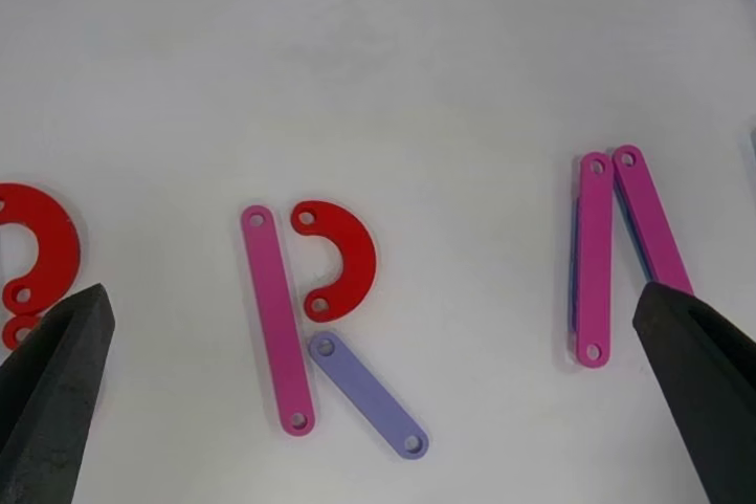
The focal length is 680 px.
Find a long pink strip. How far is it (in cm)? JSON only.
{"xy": [598, 170], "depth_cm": 40.7}
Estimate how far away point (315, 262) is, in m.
0.383
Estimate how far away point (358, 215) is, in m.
0.391
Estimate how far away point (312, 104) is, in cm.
39.8
